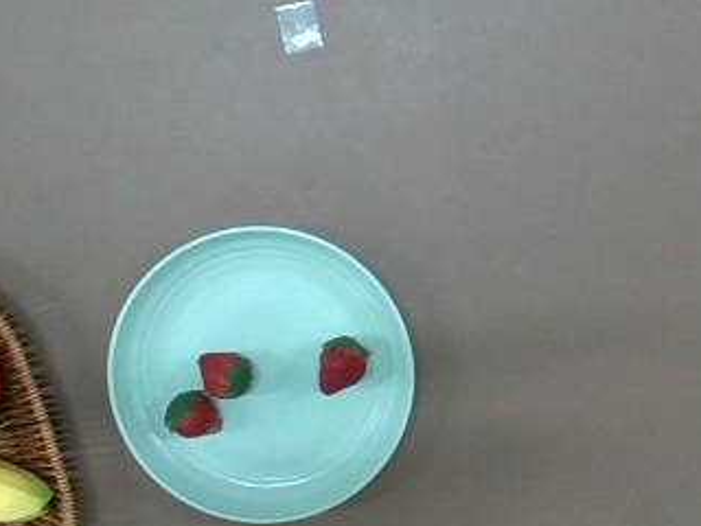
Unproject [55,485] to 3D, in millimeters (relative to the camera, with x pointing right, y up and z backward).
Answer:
(-193, -146, -555)

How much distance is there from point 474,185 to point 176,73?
204mm

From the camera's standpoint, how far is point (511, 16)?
1.798ft

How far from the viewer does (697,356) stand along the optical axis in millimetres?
568

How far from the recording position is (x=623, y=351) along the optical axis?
1.865ft

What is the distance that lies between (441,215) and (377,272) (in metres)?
0.056

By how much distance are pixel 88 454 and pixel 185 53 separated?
276 millimetres

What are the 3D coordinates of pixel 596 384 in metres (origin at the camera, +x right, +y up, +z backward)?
(0.169, -0.083, -0.571)

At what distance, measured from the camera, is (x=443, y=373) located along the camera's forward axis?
573 mm

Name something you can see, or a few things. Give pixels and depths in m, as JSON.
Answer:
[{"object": "berries", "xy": [196, 415], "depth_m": 0.548}, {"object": "small pale scrap", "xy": [299, 27], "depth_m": 0.551}, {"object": "plate", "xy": [261, 281], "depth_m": 0.565}]

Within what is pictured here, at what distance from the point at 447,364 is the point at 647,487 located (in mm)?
167

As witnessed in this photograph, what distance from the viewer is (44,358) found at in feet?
1.889

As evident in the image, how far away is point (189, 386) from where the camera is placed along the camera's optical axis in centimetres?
57.2

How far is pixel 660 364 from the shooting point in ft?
1.866

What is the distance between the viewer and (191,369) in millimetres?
571
